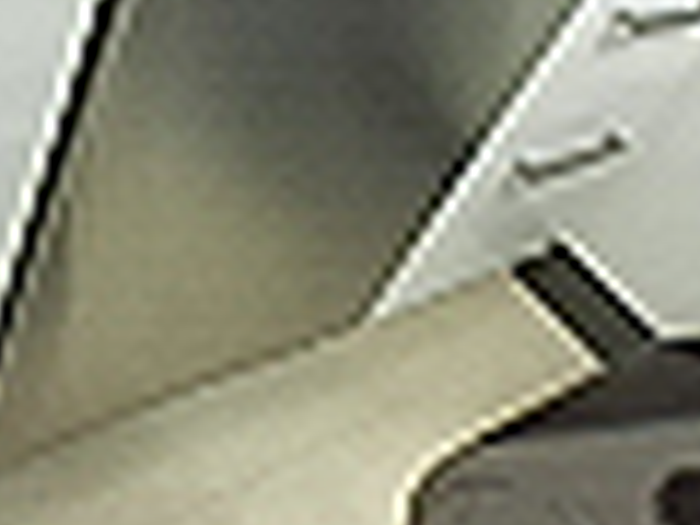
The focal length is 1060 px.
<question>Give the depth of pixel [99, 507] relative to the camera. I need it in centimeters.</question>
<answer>116.5 cm</answer>
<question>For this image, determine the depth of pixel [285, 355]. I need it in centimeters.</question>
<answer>136.4 cm</answer>
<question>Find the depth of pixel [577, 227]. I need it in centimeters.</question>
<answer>174.8 cm</answer>
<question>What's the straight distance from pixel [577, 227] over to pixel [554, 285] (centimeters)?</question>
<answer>11.5 cm</answer>
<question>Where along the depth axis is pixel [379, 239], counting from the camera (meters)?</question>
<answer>1.256 m</answer>
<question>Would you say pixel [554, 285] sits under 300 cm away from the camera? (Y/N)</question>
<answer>Y</answer>
